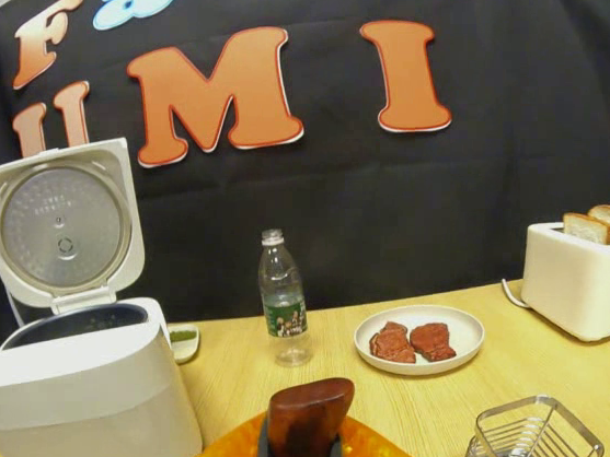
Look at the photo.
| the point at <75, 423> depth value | 0.188 metres |
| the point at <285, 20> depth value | 0.656 metres |
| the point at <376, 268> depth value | 0.758 metres |
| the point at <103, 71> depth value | 0.672 metres |
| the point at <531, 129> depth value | 0.679 metres |
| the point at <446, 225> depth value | 0.737 metres |
